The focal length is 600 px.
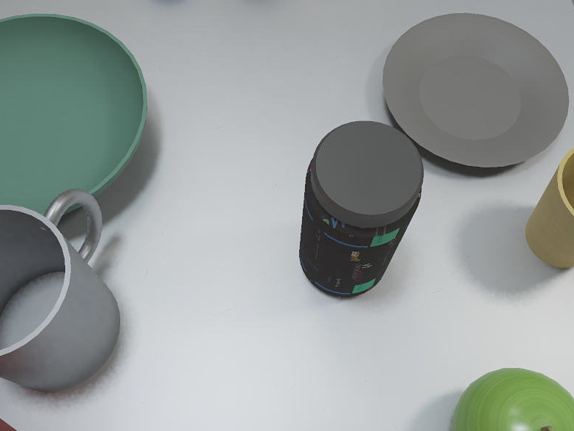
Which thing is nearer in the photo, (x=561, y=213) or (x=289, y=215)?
(x=561, y=213)

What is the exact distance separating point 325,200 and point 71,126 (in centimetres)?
27.3

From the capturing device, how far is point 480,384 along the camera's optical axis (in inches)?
14.68

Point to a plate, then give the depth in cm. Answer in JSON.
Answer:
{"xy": [476, 89], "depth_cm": 52.0}

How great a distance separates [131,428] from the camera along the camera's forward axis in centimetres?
40.9

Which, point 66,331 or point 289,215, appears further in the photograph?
point 289,215

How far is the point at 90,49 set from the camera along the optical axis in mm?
503

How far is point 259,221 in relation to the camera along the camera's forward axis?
0.472m

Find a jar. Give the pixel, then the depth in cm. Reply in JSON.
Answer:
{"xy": [358, 205], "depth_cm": 32.0}

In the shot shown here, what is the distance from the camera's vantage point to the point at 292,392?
42.0 cm

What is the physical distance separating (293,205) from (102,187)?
145mm

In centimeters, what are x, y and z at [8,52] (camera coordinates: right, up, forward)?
(-23.2, 13.5, 50.4)

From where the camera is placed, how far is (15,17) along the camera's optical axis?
0.489 meters

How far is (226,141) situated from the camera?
0.501 m

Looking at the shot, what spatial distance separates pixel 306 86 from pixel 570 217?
0.243 meters

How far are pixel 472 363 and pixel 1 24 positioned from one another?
0.450 m

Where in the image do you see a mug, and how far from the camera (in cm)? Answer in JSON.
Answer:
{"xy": [37, 291], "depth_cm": 44.2}

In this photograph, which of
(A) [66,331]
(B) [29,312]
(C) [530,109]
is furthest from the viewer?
(C) [530,109]

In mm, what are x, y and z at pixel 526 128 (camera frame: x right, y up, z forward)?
(198, 72, 499)

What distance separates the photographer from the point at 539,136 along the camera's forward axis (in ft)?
1.603
